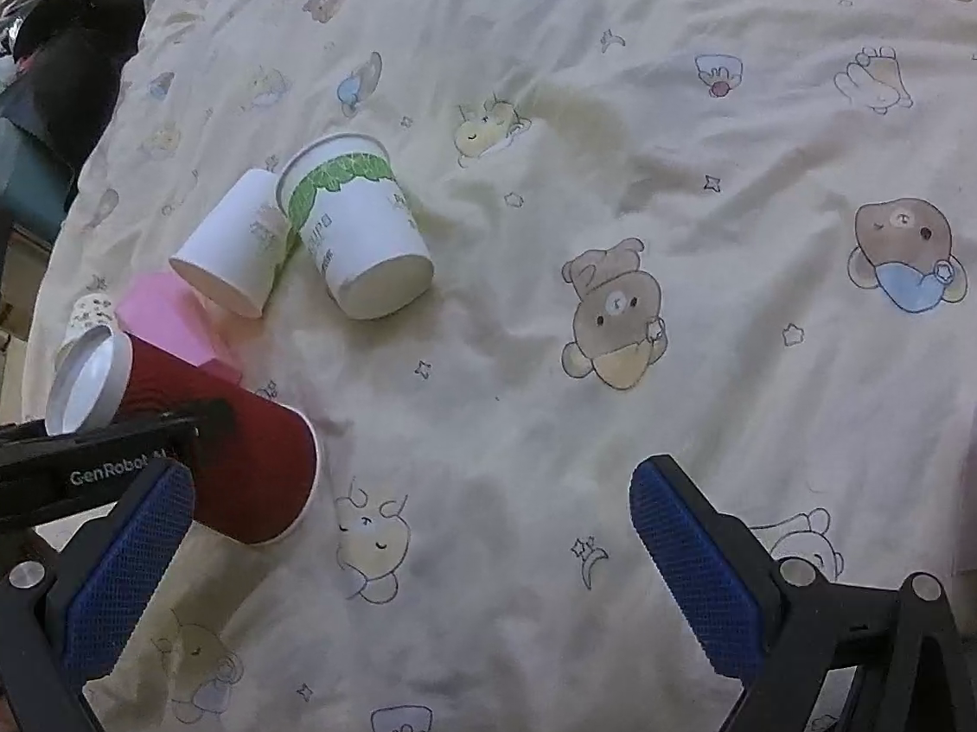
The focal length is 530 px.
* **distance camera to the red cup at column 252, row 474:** 23.6 cm
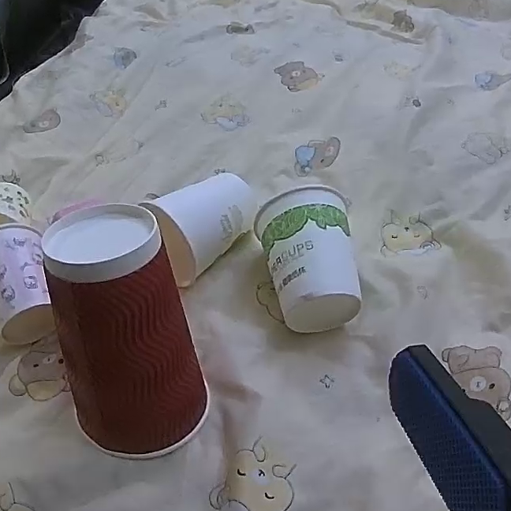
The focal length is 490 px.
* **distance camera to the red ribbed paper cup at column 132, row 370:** 23.6 cm
